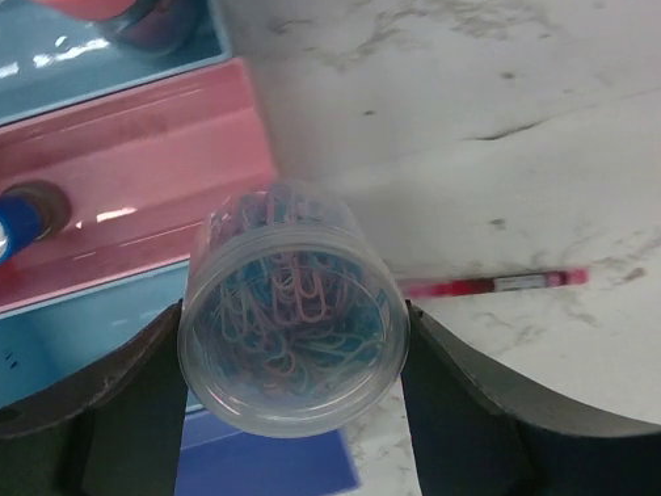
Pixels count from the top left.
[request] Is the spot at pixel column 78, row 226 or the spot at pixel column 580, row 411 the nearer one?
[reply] spot at pixel column 580, row 411
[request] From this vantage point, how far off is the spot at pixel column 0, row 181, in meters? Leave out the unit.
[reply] 0.268
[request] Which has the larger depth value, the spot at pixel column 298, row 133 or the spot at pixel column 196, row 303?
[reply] spot at pixel column 298, row 133
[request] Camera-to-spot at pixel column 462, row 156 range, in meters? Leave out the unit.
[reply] 0.298
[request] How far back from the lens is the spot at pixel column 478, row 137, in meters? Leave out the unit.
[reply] 0.296
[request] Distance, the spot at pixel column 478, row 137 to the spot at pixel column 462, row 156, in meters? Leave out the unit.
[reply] 0.014
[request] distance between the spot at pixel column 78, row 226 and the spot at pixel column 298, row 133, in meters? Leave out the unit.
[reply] 0.134
